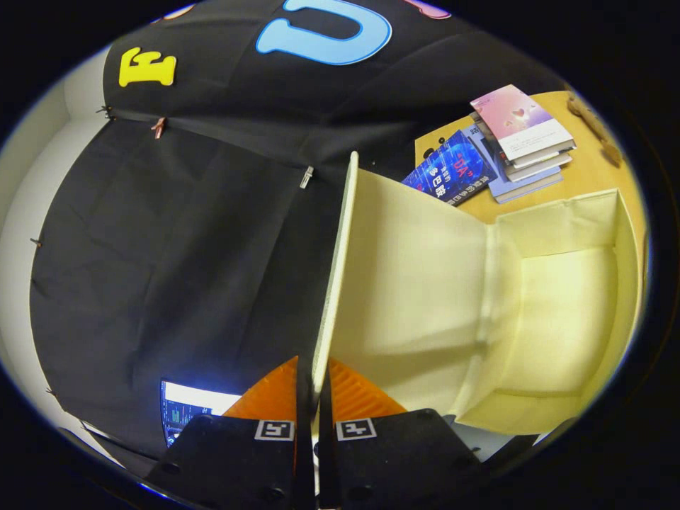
(1) Out of the storage box lid seen at (408,276) and pixel (185,134), which is closer in?
Solution: the storage box lid seen at (408,276)
(2) Out of pixel (451,112) and pixel (193,115), which is closer in?
Solution: pixel (451,112)
(3) Out of pixel (428,251) and pixel (266,324), which is closer in?
Solution: pixel (428,251)
(4) distance camera pixel (206,251)
In centimetres, please.
Solution: ~67.8 cm
(5) Quick one: depth of pixel (200,249)? In centimetres, please.
Solution: ~66.9 cm
(6) what is distance between pixel (451,112) and pixel (185,134)
In centimetres, please.
Solution: ~99.0 cm
